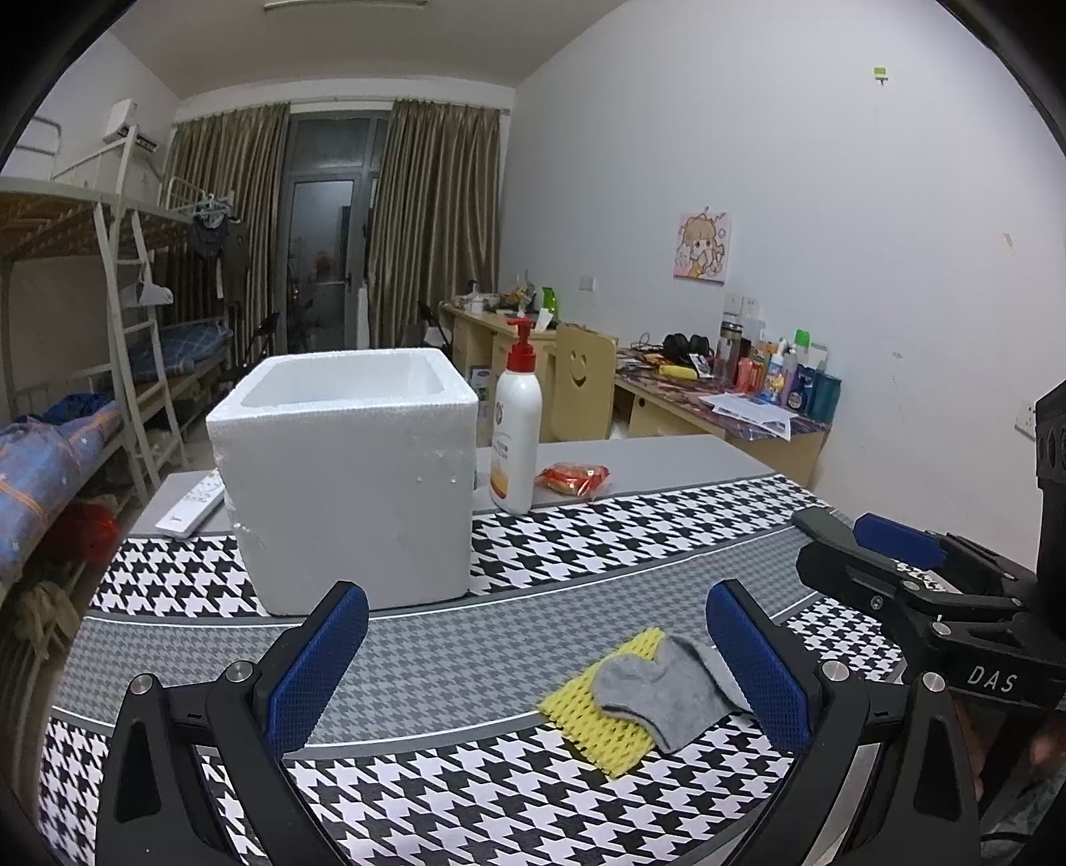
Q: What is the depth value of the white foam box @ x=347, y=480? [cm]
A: 23.0
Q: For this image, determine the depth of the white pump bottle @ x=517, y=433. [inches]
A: 15.5
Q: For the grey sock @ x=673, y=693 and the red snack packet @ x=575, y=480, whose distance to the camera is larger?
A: red snack packet
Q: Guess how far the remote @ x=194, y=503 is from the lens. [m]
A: 0.325
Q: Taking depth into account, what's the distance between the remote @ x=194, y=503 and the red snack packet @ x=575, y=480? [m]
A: 0.437
